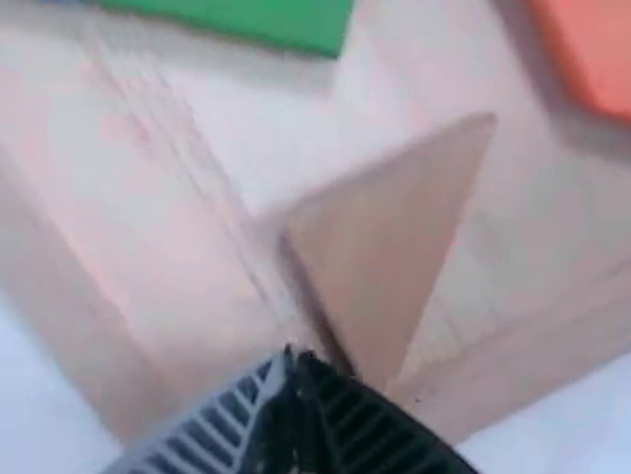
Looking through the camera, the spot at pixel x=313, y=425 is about 11cm away.
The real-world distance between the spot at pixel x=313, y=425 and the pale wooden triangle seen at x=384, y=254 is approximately 3cm.
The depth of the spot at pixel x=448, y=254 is 12cm.
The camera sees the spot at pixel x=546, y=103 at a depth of 11cm.
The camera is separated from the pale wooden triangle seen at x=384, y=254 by 12cm.
